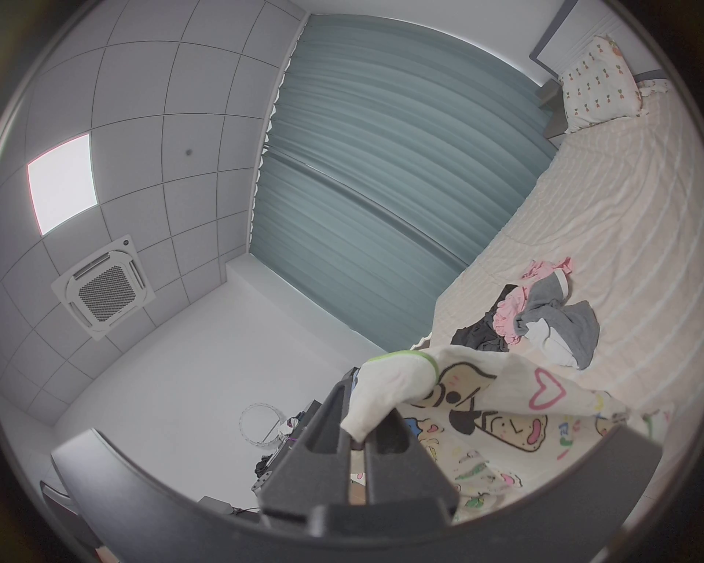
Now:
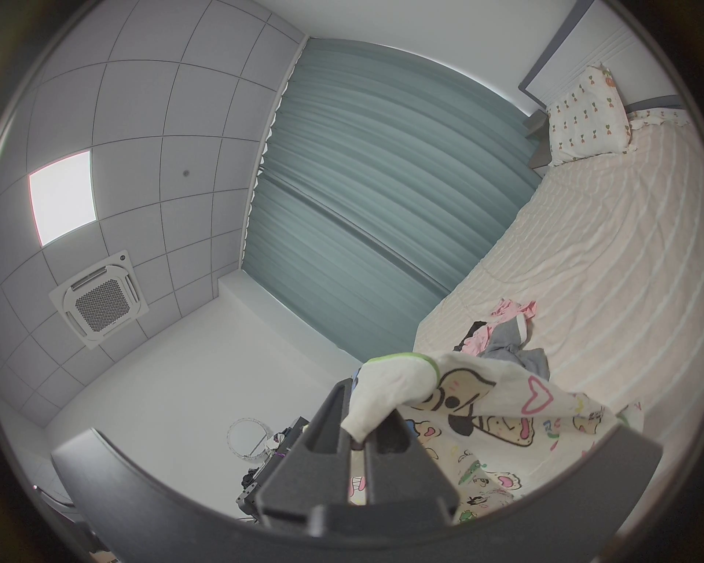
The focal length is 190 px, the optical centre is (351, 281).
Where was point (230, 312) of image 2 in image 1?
[239, 296]
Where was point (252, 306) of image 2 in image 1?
[261, 289]
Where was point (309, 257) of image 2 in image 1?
[319, 234]
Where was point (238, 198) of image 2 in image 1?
[243, 177]
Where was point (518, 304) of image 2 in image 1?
[551, 262]
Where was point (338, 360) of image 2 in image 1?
[351, 342]
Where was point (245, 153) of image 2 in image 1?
[249, 131]
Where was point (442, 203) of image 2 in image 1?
[458, 172]
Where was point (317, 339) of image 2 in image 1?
[329, 321]
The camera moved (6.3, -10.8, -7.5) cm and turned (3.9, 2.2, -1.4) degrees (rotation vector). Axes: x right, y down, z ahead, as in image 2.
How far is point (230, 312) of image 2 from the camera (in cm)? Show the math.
Match in image 1: (239, 296)
Lens distortion: too large to triangulate
Depth by eye ≈ 266.7 cm
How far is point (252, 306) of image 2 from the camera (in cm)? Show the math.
Match in image 1: (261, 289)
Lens distortion: too large to triangulate
Depth by eye ≈ 254.0 cm
